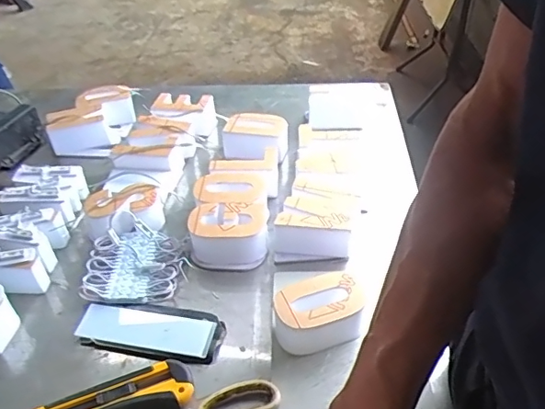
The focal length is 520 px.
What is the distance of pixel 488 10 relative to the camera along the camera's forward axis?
231.0 cm

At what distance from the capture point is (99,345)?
1.618ft

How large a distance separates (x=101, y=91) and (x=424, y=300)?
2.060ft

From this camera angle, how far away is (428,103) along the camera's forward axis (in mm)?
2201

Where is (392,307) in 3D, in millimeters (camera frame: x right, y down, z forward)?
(80, 69, 349)

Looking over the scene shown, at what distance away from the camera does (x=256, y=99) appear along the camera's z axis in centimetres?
87.5

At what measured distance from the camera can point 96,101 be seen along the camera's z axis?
770mm

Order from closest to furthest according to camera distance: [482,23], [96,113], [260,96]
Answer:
[96,113] < [260,96] < [482,23]

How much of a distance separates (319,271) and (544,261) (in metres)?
0.32

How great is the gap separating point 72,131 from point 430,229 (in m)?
0.55

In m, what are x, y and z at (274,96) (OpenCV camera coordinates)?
(0.003, -0.180, 0.879)

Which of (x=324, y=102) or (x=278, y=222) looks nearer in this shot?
(x=278, y=222)

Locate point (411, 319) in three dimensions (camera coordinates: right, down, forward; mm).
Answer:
(89, 74, 337)

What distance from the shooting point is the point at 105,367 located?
0.47m

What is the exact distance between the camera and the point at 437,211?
354 mm

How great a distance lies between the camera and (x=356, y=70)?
2.72 m

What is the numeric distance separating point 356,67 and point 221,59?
712 mm

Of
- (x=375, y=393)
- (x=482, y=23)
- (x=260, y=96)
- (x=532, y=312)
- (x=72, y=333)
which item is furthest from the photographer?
(x=482, y=23)

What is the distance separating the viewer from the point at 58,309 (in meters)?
0.54

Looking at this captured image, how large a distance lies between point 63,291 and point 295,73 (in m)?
2.33

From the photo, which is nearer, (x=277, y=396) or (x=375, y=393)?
(x=375, y=393)

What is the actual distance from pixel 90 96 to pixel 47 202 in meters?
0.24

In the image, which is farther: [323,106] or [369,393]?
[323,106]
